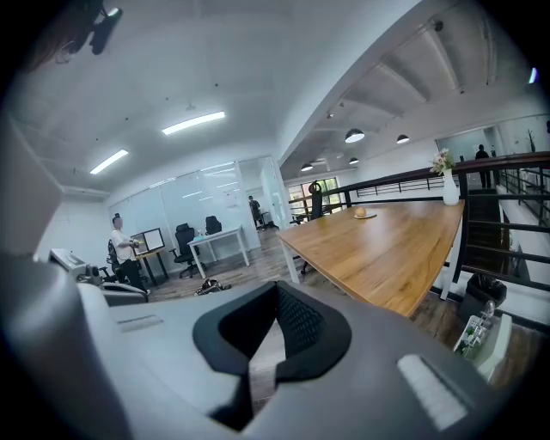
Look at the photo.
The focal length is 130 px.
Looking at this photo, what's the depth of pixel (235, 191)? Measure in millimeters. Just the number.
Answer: 3330
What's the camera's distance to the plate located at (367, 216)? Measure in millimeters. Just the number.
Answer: 749
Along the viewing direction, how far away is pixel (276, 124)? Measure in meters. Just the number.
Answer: 2.998
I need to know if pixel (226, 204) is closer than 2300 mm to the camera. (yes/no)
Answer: No.
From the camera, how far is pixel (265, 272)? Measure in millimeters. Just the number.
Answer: 1997
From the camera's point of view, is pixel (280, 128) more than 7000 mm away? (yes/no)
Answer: No.
